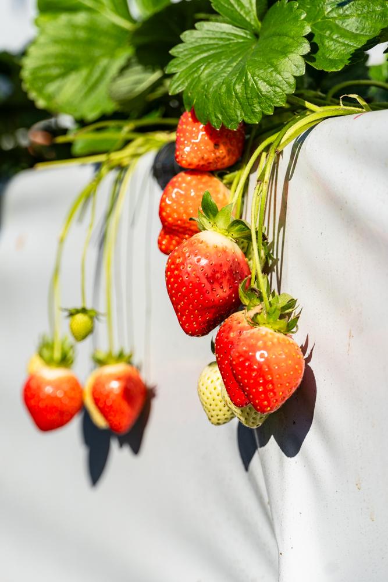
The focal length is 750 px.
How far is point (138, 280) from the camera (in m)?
0.394
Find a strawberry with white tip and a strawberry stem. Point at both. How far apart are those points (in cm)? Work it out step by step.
Strawberry with white tip: pixel (52, 387), depth ≈ 39.1 cm
Strawberry stem: pixel (111, 249), depth ≈ 38.4 cm
Offset across the image ≈ 7.8 cm
Depth offset = 39.1 - 38.4 = 0.7 cm
Total distance = sqrt(offset across the image^2 + depth offset^2) = sqrt(7.8^2 + 0.7^2) = 7.8 cm
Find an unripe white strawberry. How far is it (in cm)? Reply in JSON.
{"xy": [213, 395], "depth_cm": 28.9}
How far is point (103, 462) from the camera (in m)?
0.414
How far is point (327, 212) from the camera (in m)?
0.256
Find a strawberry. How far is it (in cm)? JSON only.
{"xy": [207, 270], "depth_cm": 25.7}
